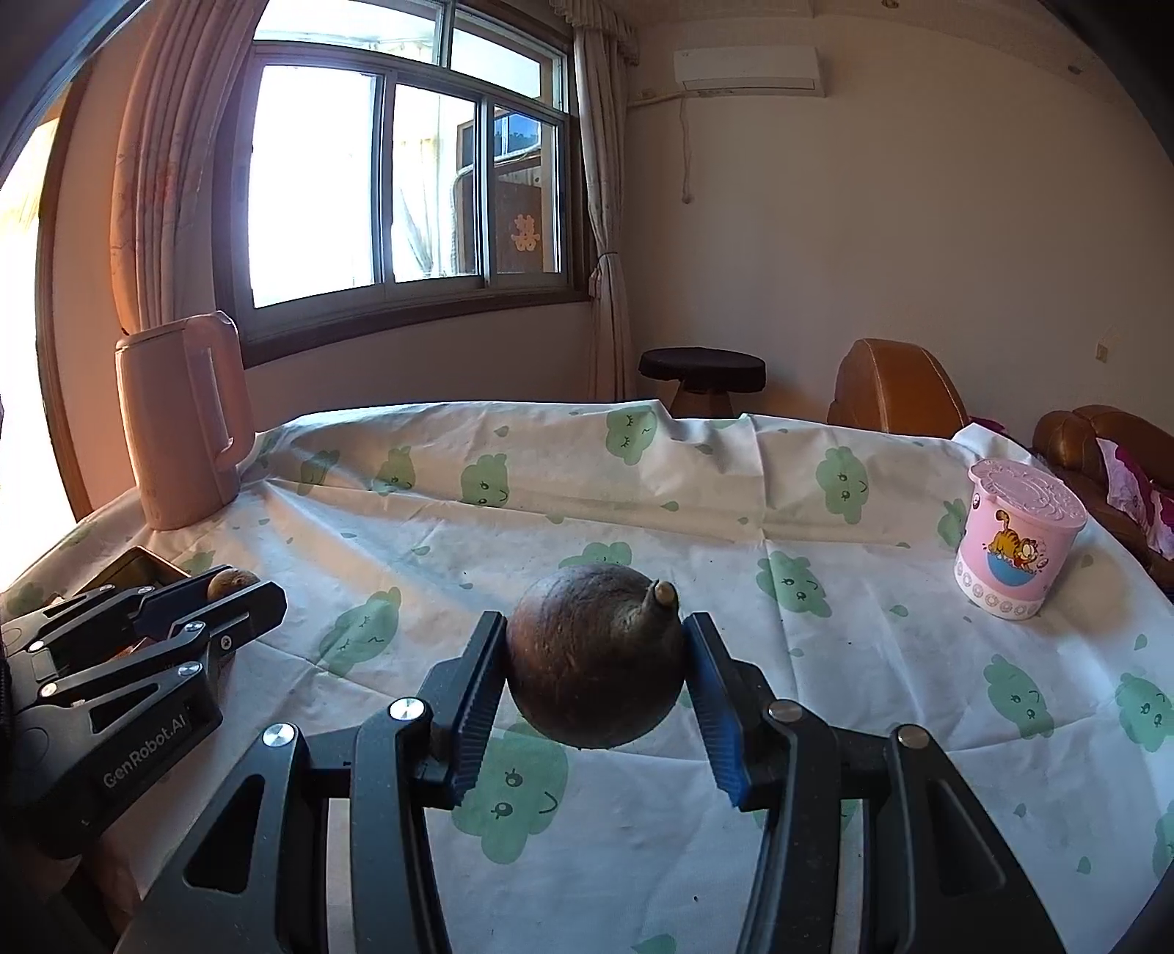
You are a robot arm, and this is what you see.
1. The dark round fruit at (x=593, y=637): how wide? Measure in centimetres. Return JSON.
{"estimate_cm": 4.1}
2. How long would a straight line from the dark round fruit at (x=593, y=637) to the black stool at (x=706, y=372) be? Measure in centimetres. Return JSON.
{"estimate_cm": 189.9}
